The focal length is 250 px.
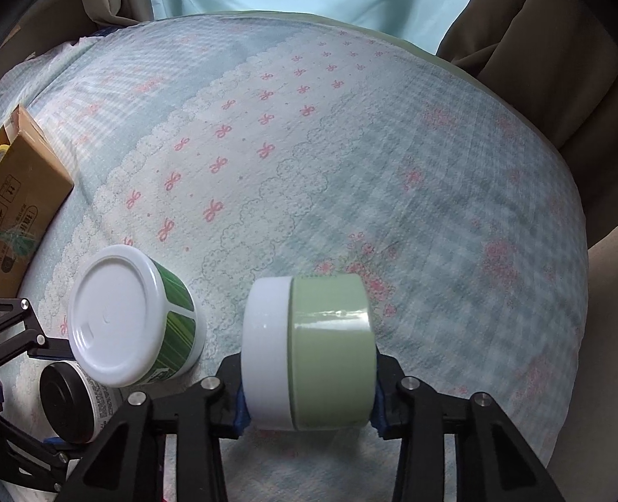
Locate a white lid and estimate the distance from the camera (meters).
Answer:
(266, 353), 0.077 meters

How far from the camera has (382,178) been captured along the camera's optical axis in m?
0.170

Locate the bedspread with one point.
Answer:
(348, 154)

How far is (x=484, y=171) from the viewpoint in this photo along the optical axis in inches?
7.17

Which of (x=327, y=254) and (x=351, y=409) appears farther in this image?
(x=327, y=254)

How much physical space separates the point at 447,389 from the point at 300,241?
12.7 cm

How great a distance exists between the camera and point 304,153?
176 millimetres

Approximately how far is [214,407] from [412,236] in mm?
144

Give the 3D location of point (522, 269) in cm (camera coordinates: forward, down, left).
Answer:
(14.9, 1.1, -17.0)

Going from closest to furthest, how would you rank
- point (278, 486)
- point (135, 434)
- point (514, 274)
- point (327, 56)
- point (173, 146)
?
1. point (135, 434)
2. point (278, 486)
3. point (514, 274)
4. point (173, 146)
5. point (327, 56)

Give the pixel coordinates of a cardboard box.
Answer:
(17, 195)

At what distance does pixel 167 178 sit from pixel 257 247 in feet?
0.318

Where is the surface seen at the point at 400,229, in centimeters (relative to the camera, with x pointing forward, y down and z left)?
(15.5, -1.4, -5.9)

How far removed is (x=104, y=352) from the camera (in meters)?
0.078

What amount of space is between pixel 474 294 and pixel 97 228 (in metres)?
0.286

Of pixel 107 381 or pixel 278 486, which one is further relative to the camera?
pixel 278 486

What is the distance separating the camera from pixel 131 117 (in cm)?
20.2

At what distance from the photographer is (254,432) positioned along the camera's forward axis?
0.355ft

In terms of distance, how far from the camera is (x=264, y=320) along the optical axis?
0.083 m

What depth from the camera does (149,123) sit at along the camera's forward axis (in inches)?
7.65
